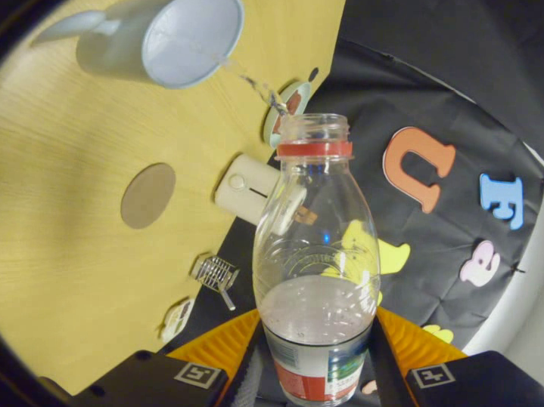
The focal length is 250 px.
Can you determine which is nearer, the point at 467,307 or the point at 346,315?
the point at 346,315

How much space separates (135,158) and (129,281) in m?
0.247

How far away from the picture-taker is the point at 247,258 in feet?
2.656

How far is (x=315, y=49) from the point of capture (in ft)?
1.738

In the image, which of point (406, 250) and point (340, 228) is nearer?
point (340, 228)

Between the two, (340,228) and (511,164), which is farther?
(511,164)

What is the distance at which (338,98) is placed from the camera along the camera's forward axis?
0.826 meters

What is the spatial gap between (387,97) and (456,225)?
0.673 metres

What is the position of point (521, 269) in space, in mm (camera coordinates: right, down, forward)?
(1414, 435, 824)

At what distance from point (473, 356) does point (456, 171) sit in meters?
1.065

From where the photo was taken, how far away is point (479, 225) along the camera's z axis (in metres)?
0.819

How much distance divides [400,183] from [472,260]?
562 mm

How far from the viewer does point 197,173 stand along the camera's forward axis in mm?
413

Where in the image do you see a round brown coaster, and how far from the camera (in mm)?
[148, 195], 310 mm

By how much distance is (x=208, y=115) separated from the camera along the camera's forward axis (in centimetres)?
35.6

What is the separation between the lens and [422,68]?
0.768 metres

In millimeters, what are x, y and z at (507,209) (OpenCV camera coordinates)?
(1149, 17, 817)

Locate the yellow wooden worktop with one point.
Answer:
(53,235)

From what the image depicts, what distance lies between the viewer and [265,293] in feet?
0.344

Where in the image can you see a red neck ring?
(315, 149)

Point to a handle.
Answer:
(74, 26)
